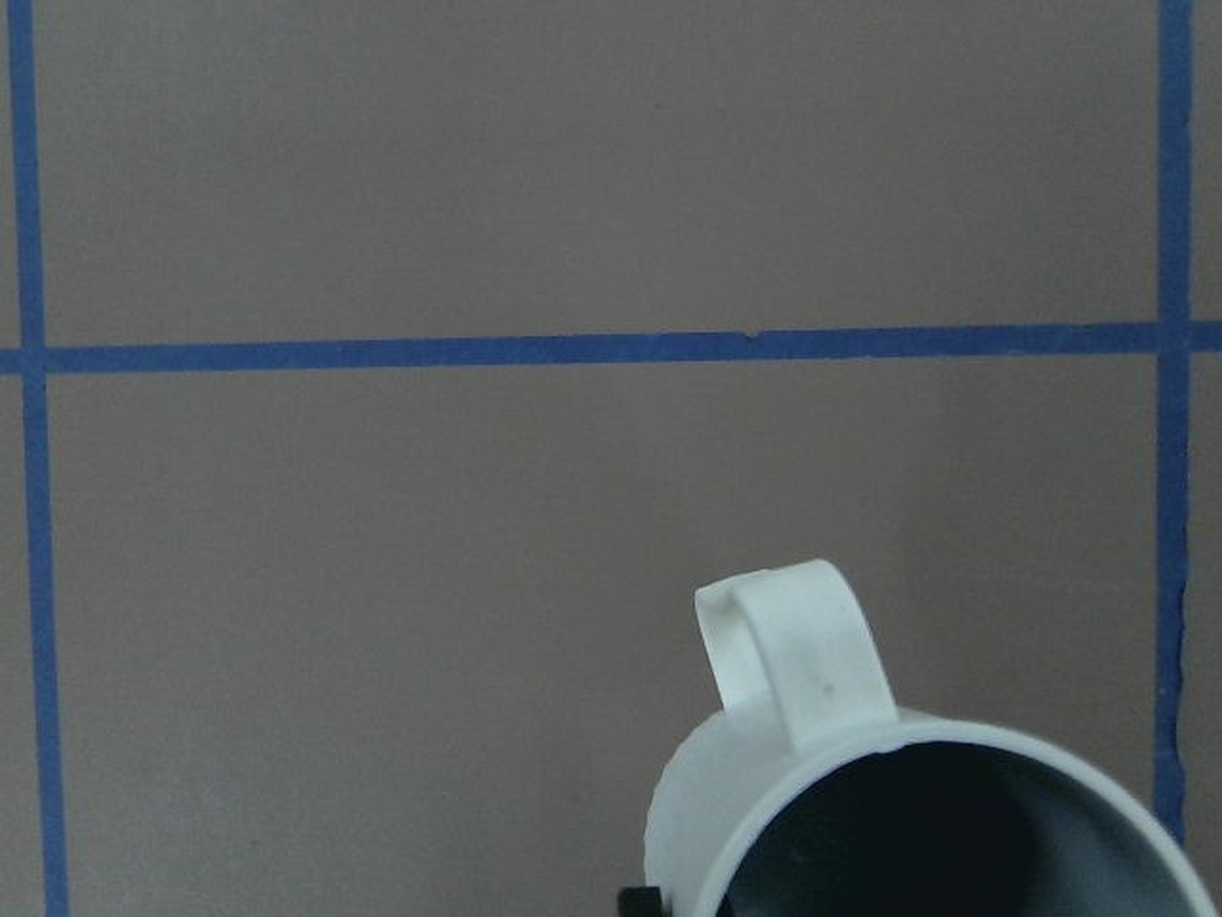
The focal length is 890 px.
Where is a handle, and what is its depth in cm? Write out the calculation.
Position in the image: (787, 635)
Endpoints: (769, 572), (818, 735)
Apparent size = sqrt((818 - 769)^2 + (735 - 572)^2) = 170 px
Physical size: about 3.1 cm
Depth = focal length * physical size / apparent size = 890 * 3.1 / 170 = 16.2 cm
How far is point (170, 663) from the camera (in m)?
0.33
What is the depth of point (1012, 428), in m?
0.29
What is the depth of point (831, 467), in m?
0.30
